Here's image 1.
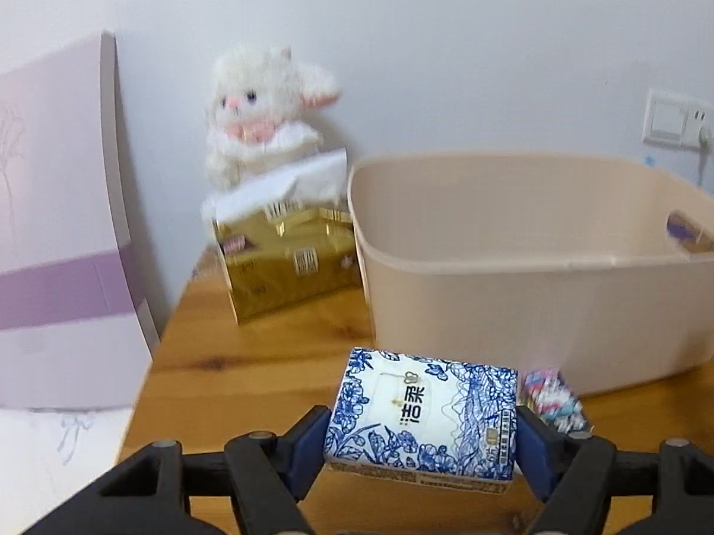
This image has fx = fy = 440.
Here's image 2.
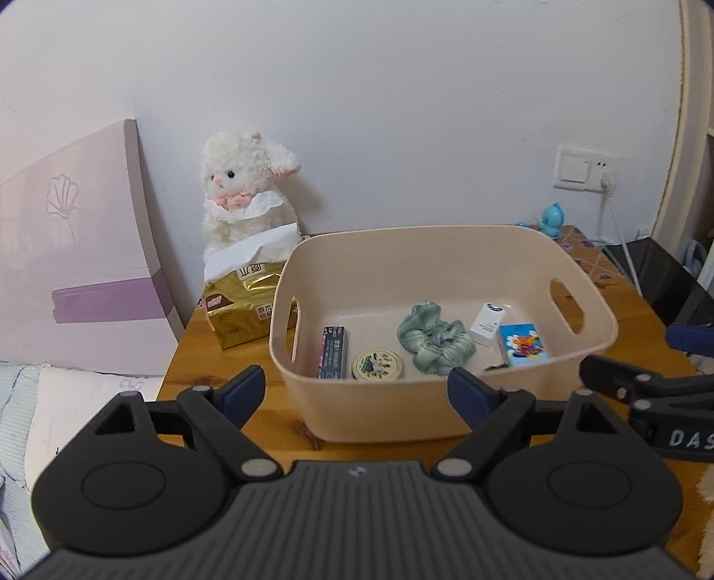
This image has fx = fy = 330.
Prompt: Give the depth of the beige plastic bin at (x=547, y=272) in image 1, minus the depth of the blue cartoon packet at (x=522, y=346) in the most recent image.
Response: -5.3 inches

